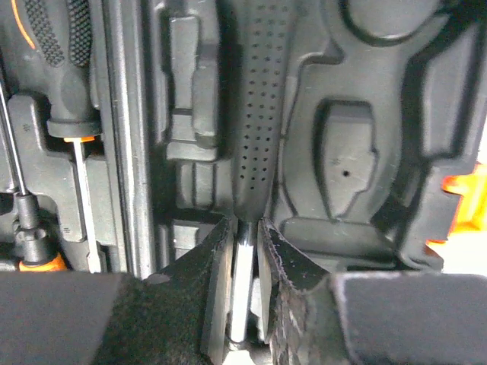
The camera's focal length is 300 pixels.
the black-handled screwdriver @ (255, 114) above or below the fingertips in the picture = above
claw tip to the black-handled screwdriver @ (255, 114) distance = 5.6 centimetres
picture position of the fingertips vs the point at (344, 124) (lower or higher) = lower
